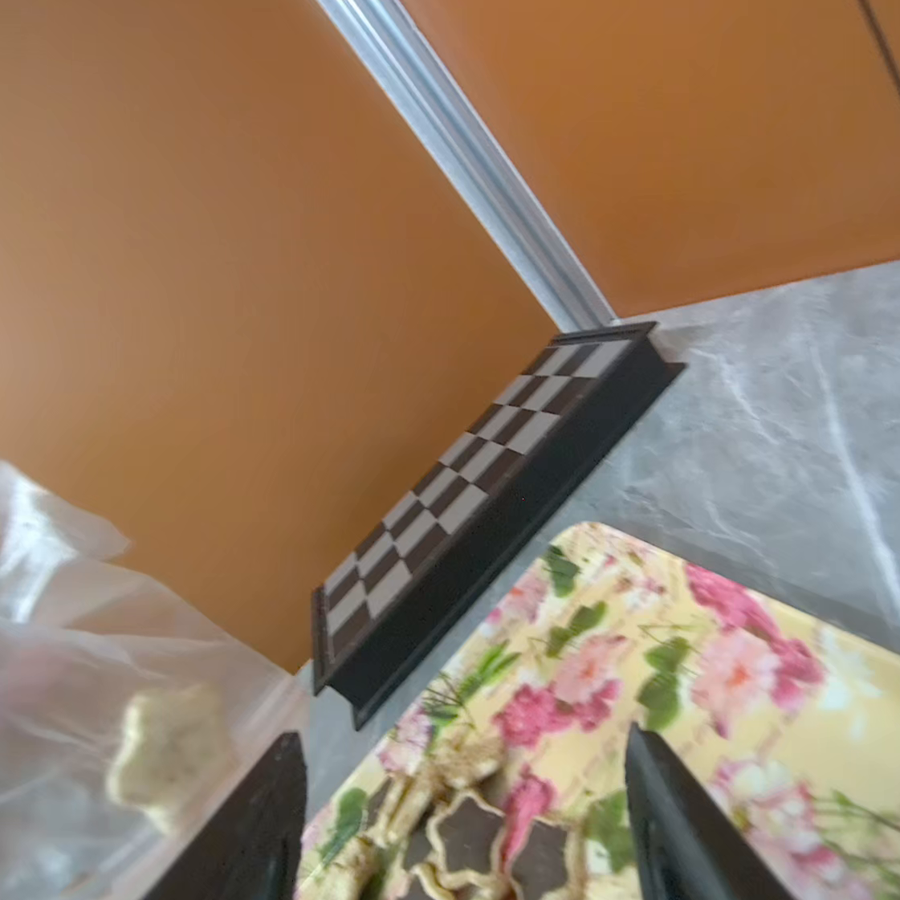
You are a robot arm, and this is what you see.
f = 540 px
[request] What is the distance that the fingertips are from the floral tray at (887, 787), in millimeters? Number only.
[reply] 119
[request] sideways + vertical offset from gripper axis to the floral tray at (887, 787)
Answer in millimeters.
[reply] right by 107, down by 45
